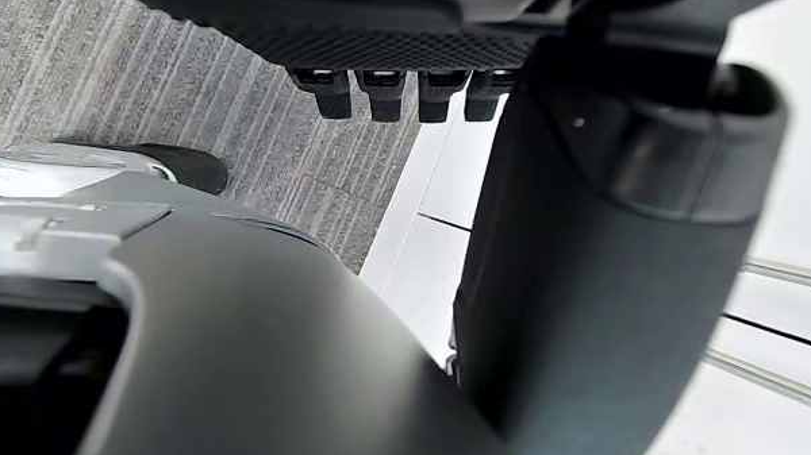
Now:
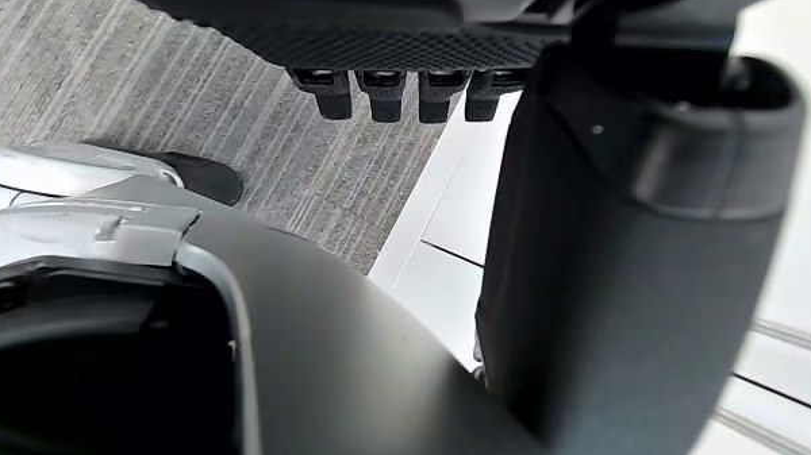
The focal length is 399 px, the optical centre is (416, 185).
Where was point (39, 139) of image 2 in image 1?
[10, 142]
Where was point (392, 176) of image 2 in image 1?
[383, 149]
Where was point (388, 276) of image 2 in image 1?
[388, 251]
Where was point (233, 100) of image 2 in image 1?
[205, 83]
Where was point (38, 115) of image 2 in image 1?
[3, 116]
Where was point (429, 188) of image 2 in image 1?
[422, 159]
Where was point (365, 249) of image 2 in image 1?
[362, 227]
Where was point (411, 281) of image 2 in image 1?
[411, 256]
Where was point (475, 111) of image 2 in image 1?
on the gripper
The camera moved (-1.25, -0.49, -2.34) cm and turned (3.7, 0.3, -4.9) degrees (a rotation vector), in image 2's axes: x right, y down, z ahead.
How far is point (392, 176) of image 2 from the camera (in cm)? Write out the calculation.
In image 1: (383, 149)
Lens distortion: small
Without the rotation = (383, 149) rotated by (-3.7, -0.3, 4.9) degrees = (383, 172)
Disparity in x = 383 − 392 = -9 px, too small to triangulate
Estimated depth ≈ 67.5 cm
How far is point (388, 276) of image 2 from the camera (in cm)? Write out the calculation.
In image 1: (388, 251)
Lens distortion: small
Without the rotation = (388, 251) rotated by (-3.7, -0.3, 4.9) degrees = (379, 275)
Disparity in x = 379 − 388 = -9 px, too small to triangulate
Estimated depth ≈ 63.0 cm
